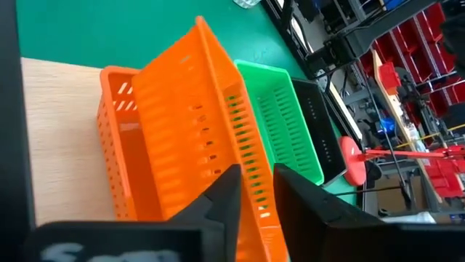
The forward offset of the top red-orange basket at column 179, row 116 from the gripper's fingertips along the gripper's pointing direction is 3.8 centimeters.
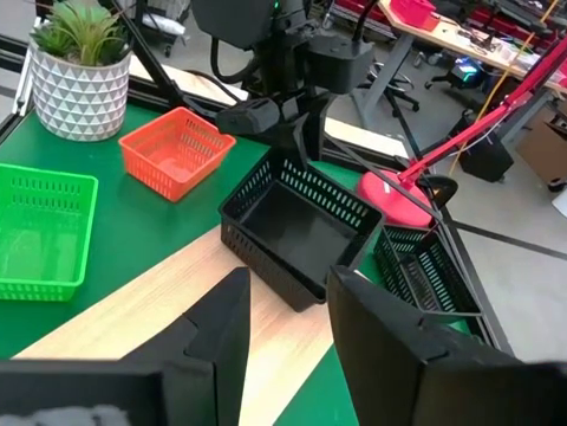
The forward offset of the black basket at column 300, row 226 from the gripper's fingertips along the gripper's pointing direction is 34.8 centimeters.
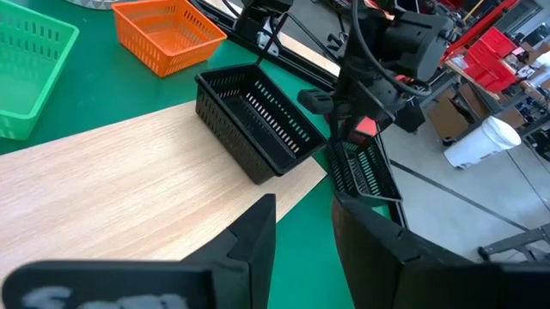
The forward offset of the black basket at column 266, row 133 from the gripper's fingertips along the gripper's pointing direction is 30.1 centimeters.
